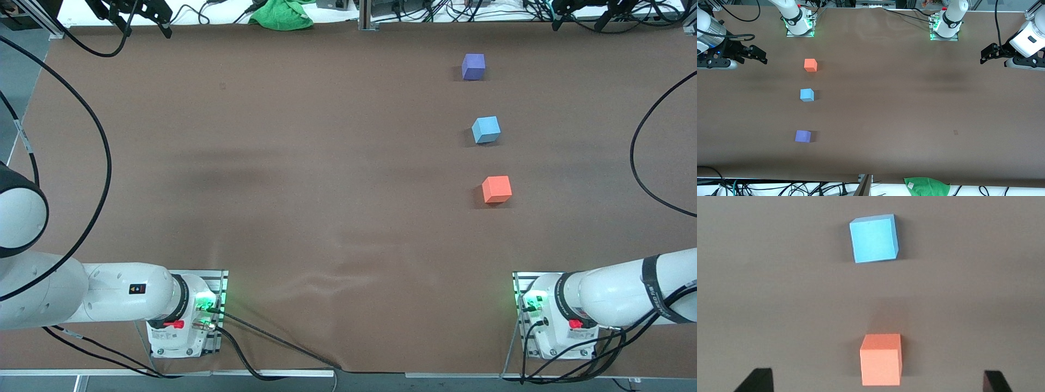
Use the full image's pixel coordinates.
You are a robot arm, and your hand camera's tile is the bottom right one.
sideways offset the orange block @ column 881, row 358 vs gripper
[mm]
24 mm to the left

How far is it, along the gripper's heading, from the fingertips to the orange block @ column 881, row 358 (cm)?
~38.3 cm

